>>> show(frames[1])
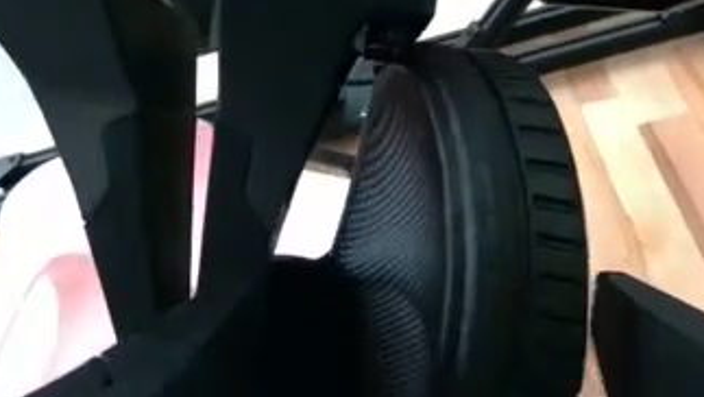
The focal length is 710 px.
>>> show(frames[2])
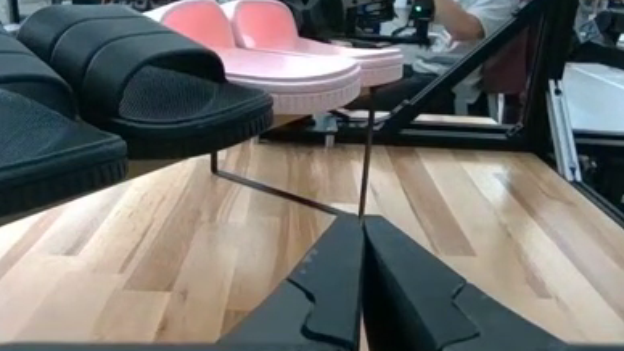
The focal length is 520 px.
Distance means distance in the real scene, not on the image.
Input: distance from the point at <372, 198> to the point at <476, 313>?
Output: about 543 mm
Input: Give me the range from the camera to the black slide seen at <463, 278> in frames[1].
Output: about 102 mm
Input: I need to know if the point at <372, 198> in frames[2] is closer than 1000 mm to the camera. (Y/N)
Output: Y
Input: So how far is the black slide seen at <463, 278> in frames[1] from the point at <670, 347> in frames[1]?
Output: about 30 mm
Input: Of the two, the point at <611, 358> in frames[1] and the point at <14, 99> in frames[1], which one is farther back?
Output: the point at <14, 99> in frames[1]
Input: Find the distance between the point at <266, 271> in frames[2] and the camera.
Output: about 456 mm
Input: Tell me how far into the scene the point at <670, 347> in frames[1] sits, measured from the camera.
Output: about 82 mm
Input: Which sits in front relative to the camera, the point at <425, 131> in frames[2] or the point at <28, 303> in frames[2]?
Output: the point at <28, 303> in frames[2]
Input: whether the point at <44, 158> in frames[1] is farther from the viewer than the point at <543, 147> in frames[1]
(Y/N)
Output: Y
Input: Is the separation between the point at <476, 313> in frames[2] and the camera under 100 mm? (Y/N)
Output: Y
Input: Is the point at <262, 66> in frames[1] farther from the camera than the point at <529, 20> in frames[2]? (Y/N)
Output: N
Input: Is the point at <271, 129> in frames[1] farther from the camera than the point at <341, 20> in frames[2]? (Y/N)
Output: N
